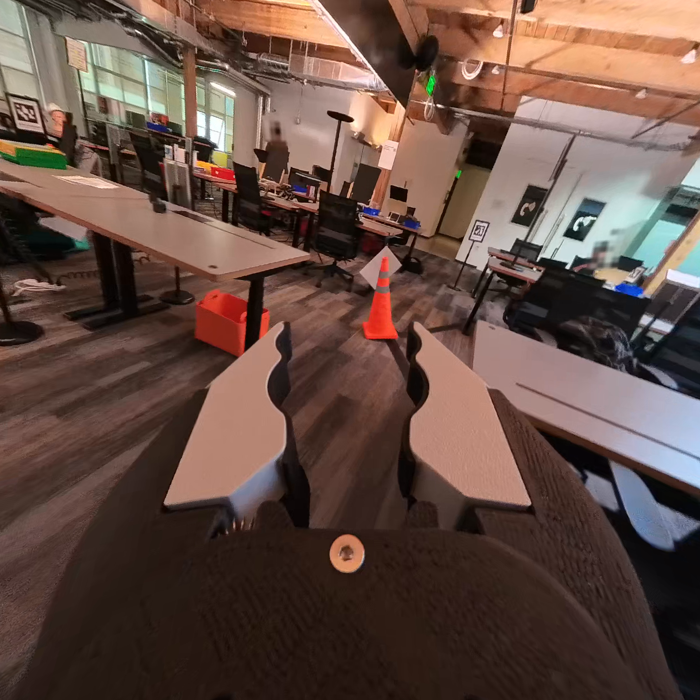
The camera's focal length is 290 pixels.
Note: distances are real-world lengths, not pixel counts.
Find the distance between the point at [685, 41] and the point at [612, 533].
21.1 feet
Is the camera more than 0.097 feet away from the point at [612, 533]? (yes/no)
yes
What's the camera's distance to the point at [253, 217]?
11.7 feet
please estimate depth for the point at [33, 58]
15.9 feet
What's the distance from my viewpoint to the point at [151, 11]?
16.1 feet
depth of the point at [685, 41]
11.5 feet
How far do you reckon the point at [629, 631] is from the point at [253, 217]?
13.3 feet
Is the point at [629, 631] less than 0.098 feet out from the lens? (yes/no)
no
